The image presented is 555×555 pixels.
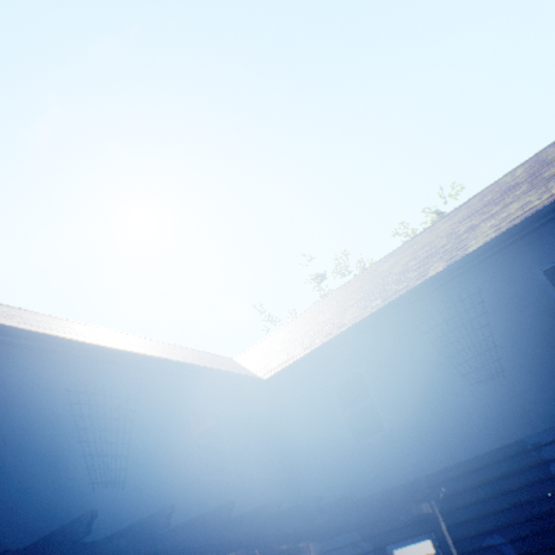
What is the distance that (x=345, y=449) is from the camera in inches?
402

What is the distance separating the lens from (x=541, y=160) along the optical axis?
43.2ft

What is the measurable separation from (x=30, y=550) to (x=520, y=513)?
780 centimetres

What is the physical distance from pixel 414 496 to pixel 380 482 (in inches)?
57.8

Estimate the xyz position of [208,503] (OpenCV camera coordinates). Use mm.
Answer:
(-1386, 4482, 8663)

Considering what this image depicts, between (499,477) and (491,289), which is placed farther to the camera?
(491,289)

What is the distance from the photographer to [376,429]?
20302mm

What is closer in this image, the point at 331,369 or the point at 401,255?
the point at 331,369

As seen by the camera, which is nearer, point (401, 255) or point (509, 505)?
point (509, 505)

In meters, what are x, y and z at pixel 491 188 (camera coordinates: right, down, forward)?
(6.65, -2.75, 14.69)

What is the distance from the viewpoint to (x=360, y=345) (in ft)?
35.3

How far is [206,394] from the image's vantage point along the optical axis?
1038 centimetres

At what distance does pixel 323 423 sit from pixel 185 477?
362cm

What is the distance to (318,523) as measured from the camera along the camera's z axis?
599 cm

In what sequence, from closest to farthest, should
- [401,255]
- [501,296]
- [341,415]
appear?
[501,296] → [341,415] → [401,255]

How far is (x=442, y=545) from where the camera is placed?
27.1 ft

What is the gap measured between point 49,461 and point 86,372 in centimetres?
182

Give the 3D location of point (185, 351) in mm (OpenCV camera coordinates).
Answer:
(-3311, 2664, 15735)

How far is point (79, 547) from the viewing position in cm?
358

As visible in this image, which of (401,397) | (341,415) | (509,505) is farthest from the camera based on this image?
(341,415)

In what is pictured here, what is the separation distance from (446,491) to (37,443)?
738cm

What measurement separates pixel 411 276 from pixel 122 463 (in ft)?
25.0

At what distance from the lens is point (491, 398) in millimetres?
8688
